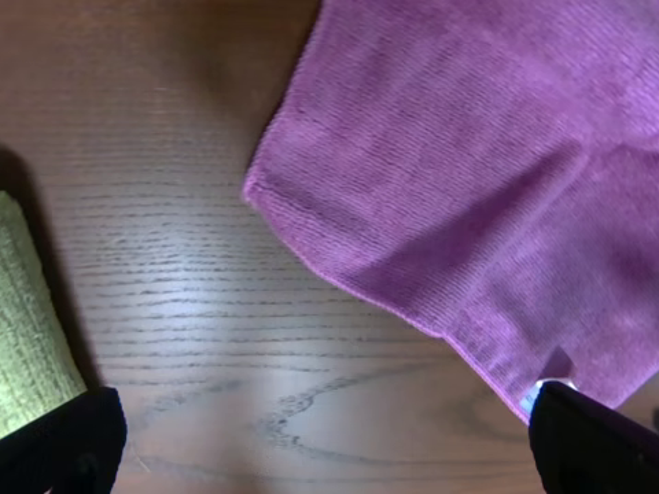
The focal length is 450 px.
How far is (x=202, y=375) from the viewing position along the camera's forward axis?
0.755ft

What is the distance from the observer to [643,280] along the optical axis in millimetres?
252

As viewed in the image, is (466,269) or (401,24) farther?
(466,269)

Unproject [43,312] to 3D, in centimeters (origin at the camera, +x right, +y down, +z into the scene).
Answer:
(-12.0, 2.7, 18.3)

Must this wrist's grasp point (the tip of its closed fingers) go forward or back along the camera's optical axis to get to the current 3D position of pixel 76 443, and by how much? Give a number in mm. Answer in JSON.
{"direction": "back", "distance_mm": 19}

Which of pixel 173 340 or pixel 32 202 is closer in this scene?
pixel 32 202

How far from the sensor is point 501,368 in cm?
25.8

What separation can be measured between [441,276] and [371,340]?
0.05 metres

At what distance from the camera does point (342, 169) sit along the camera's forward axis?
0.21 m

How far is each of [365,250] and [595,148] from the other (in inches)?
4.94

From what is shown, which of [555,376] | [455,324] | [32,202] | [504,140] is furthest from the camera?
[555,376]

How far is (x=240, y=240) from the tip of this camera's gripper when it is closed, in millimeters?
126

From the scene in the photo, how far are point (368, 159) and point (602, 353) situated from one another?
0.19 metres

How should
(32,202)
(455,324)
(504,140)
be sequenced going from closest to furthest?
(32,202)
(504,140)
(455,324)

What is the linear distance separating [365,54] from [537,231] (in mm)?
126

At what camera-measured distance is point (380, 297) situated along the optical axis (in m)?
0.22

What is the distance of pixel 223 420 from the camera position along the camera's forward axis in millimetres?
241

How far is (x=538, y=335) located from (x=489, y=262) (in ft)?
0.20

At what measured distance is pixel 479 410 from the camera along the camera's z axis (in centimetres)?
26.9

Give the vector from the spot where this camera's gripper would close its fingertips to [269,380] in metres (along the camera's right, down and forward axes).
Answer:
(-0.029, 0.038, 0.143)

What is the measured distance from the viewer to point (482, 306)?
24.4cm

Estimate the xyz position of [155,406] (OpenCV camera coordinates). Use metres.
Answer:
(-0.092, 0.084, 0.232)

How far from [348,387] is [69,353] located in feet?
0.46

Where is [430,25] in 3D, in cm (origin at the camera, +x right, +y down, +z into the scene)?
(4.3, -9.5, 19.2)

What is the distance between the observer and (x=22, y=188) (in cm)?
18.6

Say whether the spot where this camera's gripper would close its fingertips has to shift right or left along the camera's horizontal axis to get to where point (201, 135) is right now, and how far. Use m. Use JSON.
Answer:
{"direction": "left", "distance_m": 0.052}

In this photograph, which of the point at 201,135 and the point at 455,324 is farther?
the point at 455,324
